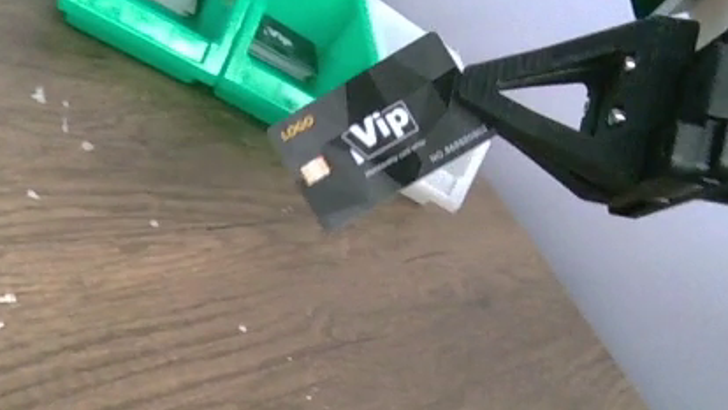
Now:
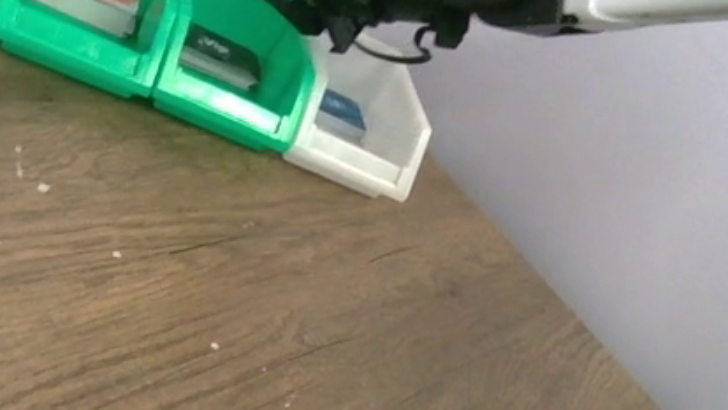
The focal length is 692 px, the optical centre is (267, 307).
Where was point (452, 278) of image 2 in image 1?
[483, 289]
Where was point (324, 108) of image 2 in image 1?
hidden
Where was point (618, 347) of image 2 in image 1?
[638, 378]
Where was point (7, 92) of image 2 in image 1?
[60, 44]
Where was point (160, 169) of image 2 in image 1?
[205, 142]
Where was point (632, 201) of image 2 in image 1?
[673, 233]
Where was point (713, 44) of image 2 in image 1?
out of view
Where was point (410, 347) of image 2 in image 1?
[435, 353]
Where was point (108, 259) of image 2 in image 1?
[145, 227]
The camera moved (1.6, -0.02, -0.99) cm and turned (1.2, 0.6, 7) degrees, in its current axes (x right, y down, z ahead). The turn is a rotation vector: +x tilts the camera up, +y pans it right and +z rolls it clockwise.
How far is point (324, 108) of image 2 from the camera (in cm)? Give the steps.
Match in image 1: hidden, so can't triangulate
Estimated depth ≈ 68.7 cm
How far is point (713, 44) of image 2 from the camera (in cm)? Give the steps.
Match in image 1: out of view, so can't triangulate
Estimated depth ≈ 62.3 cm
